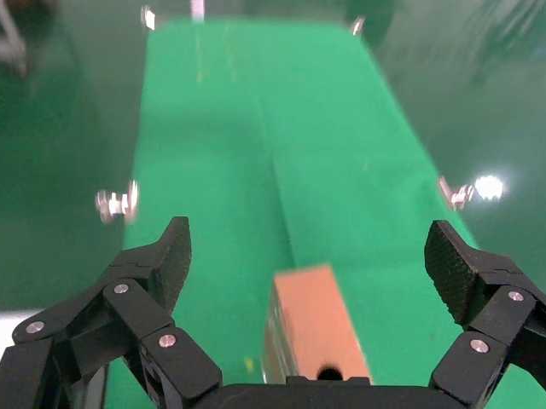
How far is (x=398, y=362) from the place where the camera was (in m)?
0.494

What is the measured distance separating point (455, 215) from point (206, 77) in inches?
25.08

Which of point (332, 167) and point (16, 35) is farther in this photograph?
point (16, 35)

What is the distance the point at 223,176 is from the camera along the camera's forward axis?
708 mm

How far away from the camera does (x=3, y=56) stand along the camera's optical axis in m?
1.741

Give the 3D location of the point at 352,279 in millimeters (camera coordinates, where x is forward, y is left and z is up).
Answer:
(578, -125, -117)

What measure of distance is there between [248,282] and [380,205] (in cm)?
27.9

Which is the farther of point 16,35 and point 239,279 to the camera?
point 16,35

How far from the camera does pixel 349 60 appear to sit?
960 millimetres

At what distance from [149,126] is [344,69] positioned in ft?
1.622

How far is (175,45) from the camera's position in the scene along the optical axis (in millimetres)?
991

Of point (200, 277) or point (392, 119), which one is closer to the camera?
point (200, 277)

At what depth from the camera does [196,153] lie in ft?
2.435

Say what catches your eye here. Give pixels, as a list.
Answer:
- box [311, 327]

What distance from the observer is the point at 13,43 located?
1698mm

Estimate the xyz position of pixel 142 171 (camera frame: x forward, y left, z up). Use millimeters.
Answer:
(712, 245, 62)

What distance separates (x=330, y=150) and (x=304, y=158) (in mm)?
60

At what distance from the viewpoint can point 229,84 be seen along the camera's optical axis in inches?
34.88
